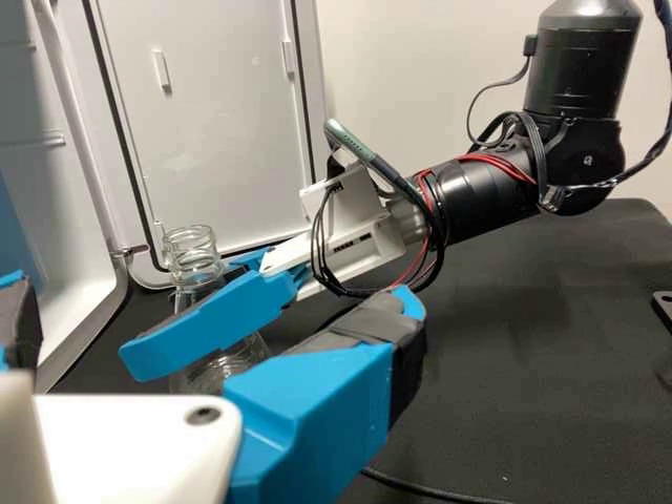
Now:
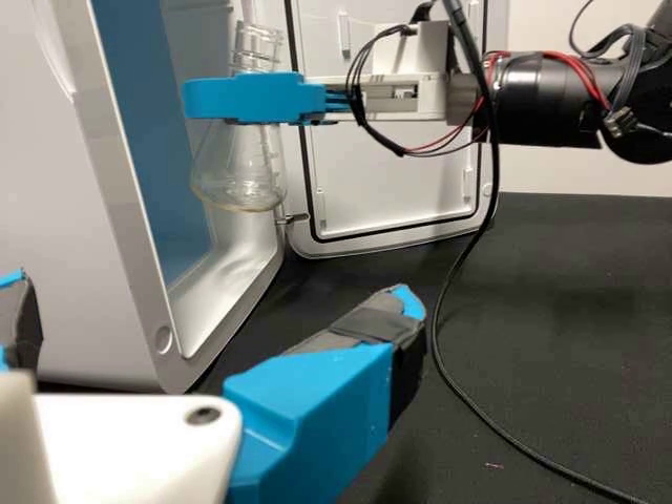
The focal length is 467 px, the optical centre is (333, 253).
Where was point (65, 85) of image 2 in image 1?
out of view
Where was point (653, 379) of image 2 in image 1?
[436, 364]
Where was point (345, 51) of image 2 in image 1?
[165, 86]
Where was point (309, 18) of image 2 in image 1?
[121, 55]
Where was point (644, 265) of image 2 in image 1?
[450, 265]
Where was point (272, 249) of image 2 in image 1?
[111, 281]
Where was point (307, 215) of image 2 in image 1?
[146, 246]
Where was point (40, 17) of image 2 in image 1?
out of view
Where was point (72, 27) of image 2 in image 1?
out of view
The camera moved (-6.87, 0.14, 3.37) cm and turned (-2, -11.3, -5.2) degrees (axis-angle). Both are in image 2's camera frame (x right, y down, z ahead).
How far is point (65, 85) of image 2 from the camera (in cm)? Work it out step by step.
Match in image 1: out of view, so can't triangulate
Depth: about 23.0 cm
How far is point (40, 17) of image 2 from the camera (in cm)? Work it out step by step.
Match in image 1: out of view, so can't triangulate
Depth: about 21.8 cm
